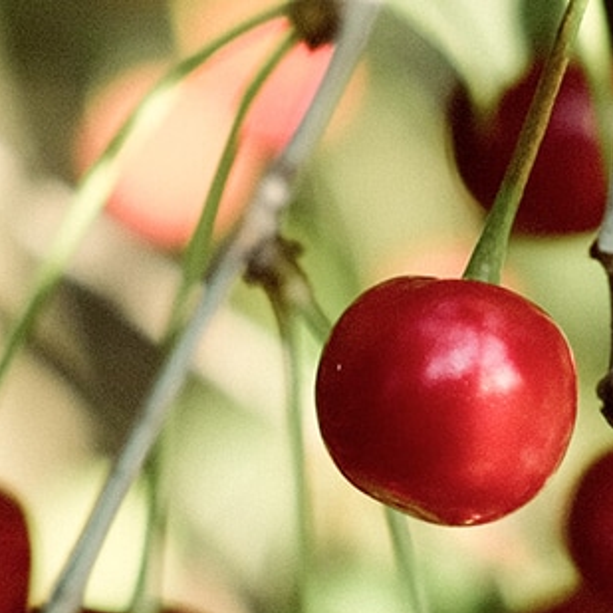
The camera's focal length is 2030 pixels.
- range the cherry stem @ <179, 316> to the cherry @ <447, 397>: 6cm
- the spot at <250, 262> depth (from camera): 19cm
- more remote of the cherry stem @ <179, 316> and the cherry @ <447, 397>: the cherry stem
